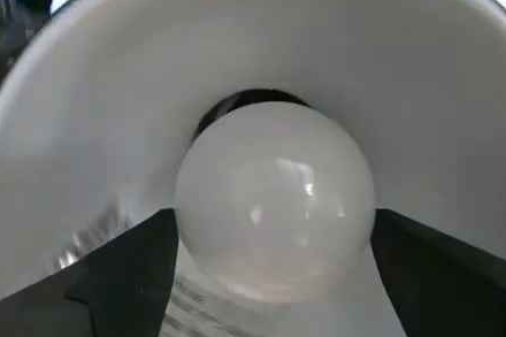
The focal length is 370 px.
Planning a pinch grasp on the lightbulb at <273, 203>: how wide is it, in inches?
2.1 inches
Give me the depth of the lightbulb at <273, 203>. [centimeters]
9.4 centimeters
